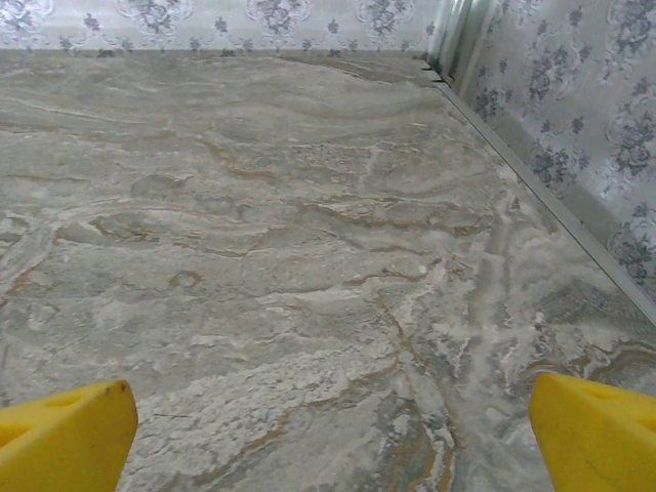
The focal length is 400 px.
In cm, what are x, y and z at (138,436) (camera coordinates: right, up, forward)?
(-7.1, -7.0, 14.7)

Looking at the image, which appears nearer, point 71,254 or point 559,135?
point 71,254

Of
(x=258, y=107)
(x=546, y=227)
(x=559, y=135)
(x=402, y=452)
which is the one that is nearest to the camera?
(x=402, y=452)

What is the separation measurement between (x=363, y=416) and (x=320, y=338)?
3.9 centimetres

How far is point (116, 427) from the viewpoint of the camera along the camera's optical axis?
0.087 m

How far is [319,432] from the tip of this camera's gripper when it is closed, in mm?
73

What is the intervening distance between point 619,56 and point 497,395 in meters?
0.280

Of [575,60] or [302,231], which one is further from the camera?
[575,60]

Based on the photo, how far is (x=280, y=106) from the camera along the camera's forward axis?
1.064 ft

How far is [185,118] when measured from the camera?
297mm

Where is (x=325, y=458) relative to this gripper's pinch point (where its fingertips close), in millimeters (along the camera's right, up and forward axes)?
(-3, -44, 56)

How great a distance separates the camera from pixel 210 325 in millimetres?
182

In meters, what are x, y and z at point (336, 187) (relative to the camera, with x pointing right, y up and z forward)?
(0.005, 0.039, 0.260)

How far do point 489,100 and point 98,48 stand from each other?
0.402 meters

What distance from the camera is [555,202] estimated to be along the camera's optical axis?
0.923 feet

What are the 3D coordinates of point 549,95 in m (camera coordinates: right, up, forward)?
(0.200, 0.137, 0.360)

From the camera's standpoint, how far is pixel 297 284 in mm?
203

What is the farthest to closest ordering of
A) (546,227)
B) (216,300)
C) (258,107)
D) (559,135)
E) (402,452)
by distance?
(559,135) > (258,107) > (546,227) > (216,300) > (402,452)

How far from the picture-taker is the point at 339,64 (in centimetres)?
39.4

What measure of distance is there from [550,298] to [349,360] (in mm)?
119

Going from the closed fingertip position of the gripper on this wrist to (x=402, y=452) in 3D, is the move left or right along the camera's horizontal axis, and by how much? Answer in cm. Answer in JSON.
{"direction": "right", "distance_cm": 2.7}

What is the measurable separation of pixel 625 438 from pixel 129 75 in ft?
1.271

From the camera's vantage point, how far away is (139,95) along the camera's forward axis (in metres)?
0.312

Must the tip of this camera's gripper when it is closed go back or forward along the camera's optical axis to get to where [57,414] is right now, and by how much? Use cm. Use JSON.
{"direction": "back", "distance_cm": 1.9}

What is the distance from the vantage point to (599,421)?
0.072 metres

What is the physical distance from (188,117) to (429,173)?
18.3 centimetres
